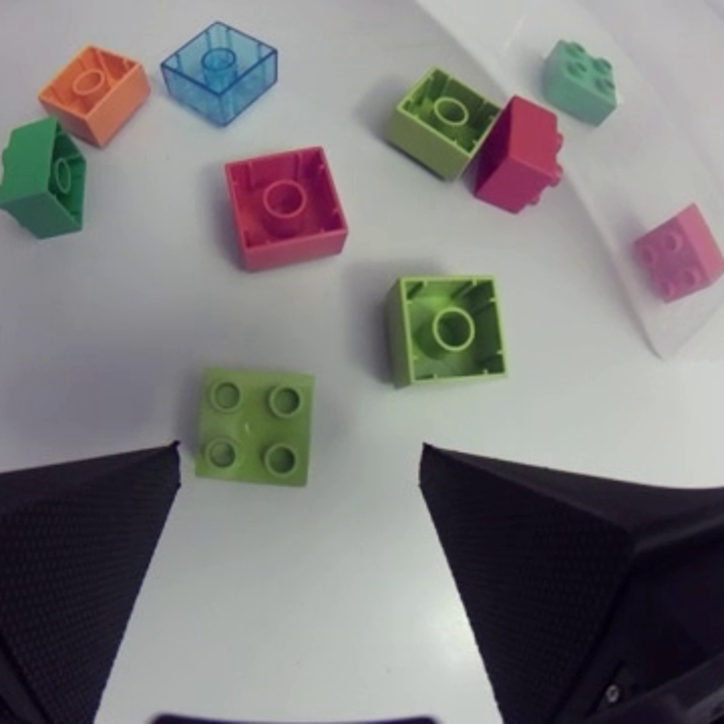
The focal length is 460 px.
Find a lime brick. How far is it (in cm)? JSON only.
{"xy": [258, 425], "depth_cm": 12.5}
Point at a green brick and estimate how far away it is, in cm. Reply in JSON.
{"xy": [43, 175], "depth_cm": 12.2}
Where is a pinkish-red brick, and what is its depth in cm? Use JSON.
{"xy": [286, 206], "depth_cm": 14.2}
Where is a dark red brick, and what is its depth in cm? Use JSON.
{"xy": [515, 153], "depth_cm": 13.2}
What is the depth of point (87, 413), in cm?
13.9
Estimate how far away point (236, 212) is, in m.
0.129
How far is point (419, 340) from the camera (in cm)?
13.5
